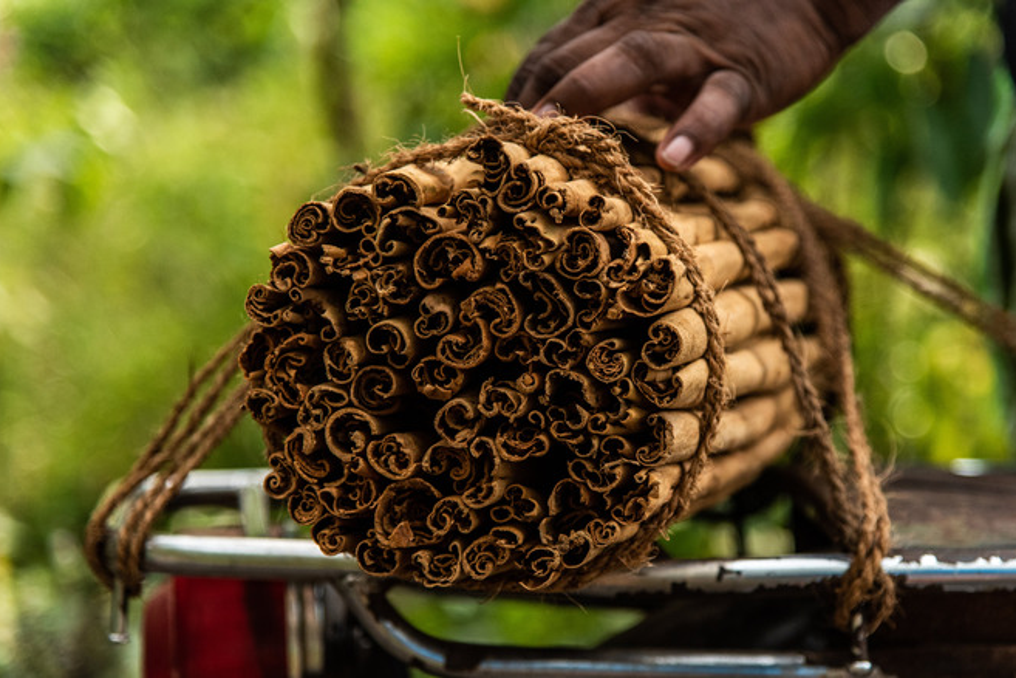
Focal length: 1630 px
What does the bundle of cinnamon sticks at <514, 364> measure across (centimetres)? Round it. Don't use digits. Answer: Twenty-three centimetres.
Can you tell how far the bundle of cinnamon sticks at <514, 364> is from the camera (centimetres)? Round it. Don't use digits. Answer: Eighty-five centimetres.
